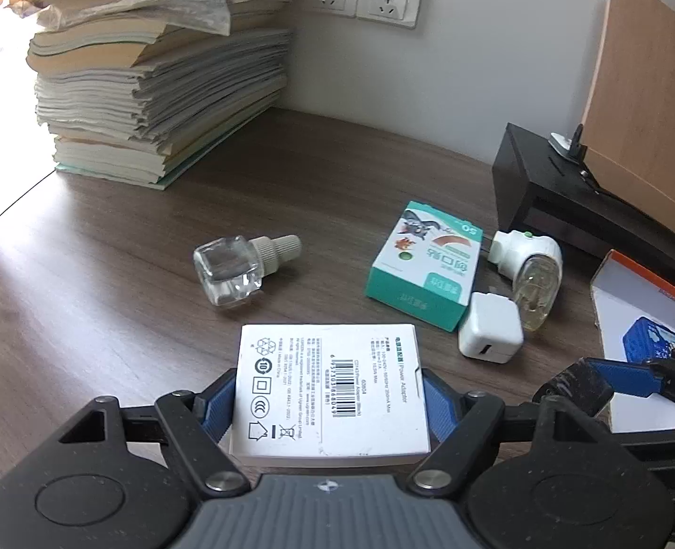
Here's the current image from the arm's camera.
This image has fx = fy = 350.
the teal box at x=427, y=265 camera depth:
24.3 cm
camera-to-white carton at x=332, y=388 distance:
12.9 cm
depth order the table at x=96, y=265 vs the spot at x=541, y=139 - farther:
The spot at x=541, y=139
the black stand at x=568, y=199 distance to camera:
27.3 cm
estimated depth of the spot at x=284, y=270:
26.6 cm
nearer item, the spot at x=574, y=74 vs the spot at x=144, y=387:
The spot at x=144, y=387
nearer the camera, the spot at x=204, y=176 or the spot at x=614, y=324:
The spot at x=614, y=324
